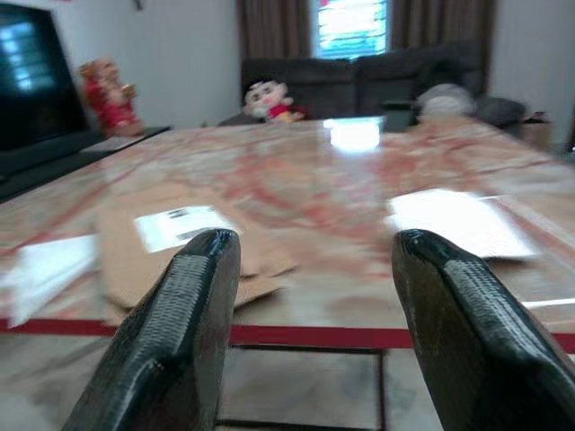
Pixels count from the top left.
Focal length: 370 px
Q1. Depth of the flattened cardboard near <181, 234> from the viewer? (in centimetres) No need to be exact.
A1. 38

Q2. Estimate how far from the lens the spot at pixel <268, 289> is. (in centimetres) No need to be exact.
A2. 29

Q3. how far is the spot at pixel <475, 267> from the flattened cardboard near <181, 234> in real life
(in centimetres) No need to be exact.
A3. 34

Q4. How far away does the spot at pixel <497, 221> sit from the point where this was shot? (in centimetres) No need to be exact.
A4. 34

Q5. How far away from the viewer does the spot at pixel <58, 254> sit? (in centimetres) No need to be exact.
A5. 38

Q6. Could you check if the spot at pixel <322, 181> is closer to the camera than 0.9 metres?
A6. Yes.

